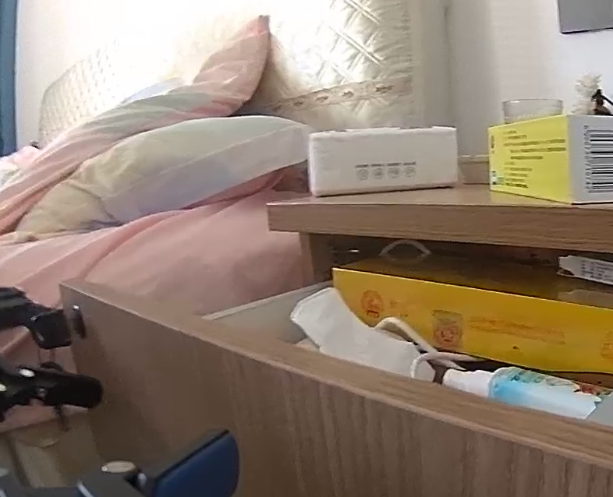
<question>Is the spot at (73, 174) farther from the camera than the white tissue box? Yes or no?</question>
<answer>Yes.</answer>
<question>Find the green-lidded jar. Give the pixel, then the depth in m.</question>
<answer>I can't tell, because I don't see any green-lidded jar.</answer>
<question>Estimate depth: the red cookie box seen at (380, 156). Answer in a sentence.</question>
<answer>I don't see the red cookie box anywhere in the frame.</answer>
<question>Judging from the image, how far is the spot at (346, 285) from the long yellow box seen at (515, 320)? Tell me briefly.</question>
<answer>Around 0.149 meters.</answer>
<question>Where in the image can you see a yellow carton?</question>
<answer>(558, 156)</answer>
